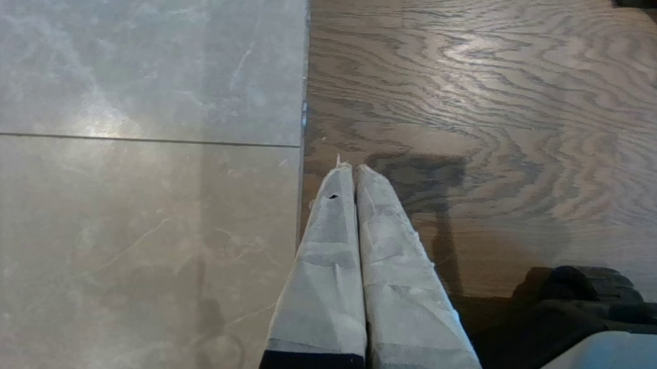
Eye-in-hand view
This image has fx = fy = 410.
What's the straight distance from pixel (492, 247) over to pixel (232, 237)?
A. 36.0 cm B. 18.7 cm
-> A. 36.0 cm
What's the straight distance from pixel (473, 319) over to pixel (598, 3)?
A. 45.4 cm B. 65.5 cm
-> A. 45.4 cm
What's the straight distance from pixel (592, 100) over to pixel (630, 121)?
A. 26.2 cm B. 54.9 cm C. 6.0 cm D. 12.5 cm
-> C. 6.0 cm
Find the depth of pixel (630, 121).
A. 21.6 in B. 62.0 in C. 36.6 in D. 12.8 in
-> A. 21.6 in
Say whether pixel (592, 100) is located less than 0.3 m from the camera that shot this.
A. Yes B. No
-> B. No
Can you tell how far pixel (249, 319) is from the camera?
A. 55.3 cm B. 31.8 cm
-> A. 55.3 cm
